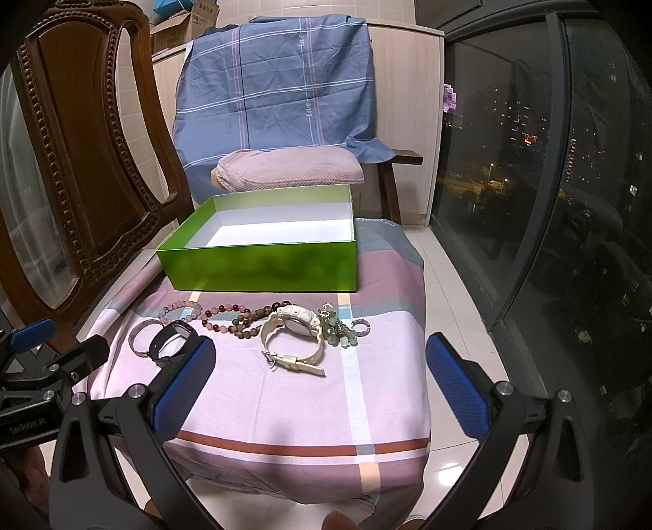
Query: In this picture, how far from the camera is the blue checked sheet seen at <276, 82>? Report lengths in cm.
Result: 89.5 cm
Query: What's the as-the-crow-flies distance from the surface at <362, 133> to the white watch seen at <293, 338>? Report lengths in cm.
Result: 102.7 cm
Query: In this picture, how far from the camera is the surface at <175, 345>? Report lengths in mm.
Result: 254 mm
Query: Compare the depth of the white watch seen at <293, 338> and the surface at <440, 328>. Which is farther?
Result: the surface at <440, 328>
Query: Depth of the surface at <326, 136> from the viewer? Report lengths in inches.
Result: 40.7 in
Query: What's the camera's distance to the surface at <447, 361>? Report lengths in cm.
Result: 8.7 cm
